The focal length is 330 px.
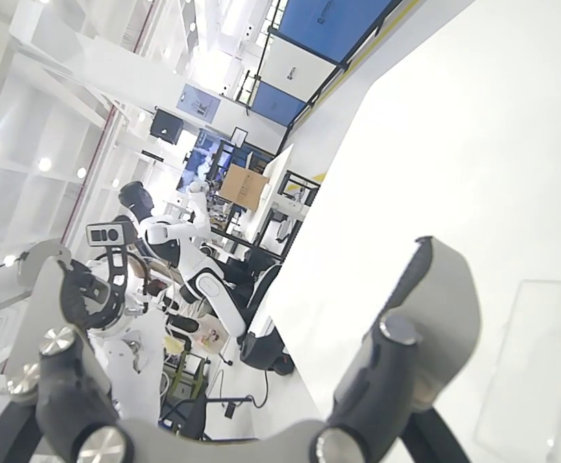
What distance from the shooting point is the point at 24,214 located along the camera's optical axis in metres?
4.378

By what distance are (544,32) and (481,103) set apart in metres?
0.067

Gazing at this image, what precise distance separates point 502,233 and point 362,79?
2.964 m

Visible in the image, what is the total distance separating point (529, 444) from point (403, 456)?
9.5 cm

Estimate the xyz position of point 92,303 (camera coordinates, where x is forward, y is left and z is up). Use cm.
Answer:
(37.0, 24.6, -9.6)

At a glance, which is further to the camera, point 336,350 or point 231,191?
point 231,191

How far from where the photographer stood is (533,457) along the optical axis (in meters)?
0.189

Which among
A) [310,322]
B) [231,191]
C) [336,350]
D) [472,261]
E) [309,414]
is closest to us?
[472,261]

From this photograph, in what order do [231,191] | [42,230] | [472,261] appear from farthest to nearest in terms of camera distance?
[42,230] > [231,191] > [472,261]

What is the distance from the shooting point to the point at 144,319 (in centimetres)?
44.8

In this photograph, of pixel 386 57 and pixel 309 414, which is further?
pixel 386 57

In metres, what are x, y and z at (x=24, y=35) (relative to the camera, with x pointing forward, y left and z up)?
(3.785, 3.466, 2.668)

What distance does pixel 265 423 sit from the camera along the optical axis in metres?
1.954

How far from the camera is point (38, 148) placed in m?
4.410

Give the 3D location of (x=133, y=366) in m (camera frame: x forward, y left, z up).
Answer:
(0.474, 0.244, -0.228)

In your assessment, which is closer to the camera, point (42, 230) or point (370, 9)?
point (370, 9)

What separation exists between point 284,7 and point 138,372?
136.60 inches

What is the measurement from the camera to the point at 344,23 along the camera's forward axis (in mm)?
3029

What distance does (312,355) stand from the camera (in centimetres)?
46.2

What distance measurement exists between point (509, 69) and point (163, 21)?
744.2 cm

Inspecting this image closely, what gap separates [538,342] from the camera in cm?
21.7

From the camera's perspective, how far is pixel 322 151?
3.077m

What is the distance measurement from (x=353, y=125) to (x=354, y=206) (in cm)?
27.9
